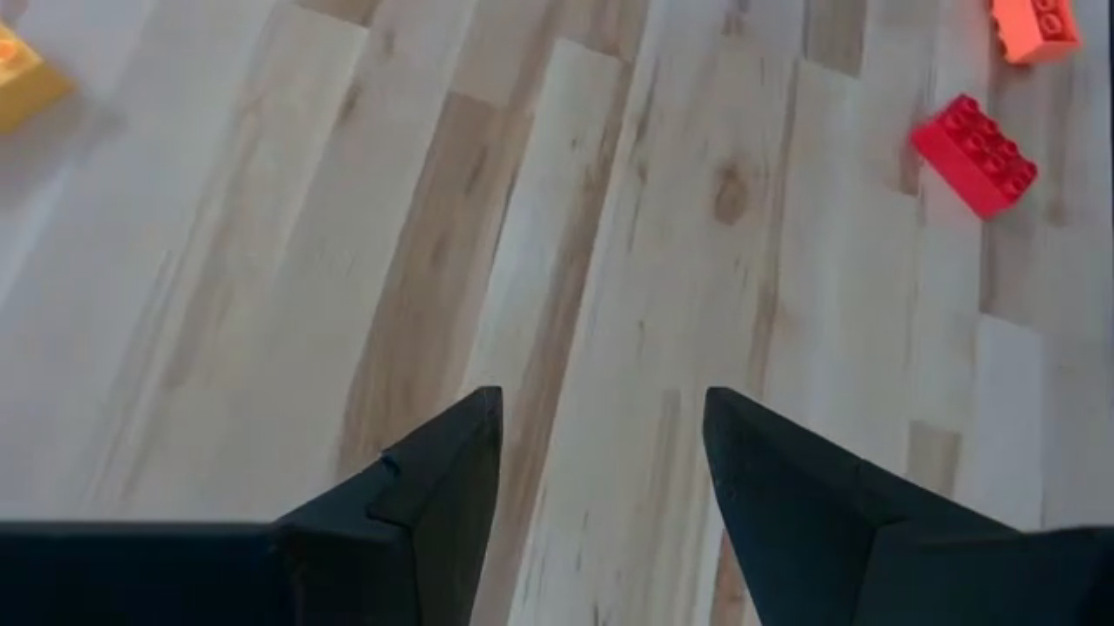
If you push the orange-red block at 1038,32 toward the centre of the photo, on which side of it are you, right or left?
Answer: right
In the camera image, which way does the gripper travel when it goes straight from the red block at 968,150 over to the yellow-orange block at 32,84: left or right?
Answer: left
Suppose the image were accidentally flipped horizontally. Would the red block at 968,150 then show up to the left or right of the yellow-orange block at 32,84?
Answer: left
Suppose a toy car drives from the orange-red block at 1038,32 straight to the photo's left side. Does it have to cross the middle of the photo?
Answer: yes
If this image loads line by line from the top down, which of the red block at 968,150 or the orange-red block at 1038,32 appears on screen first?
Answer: the orange-red block
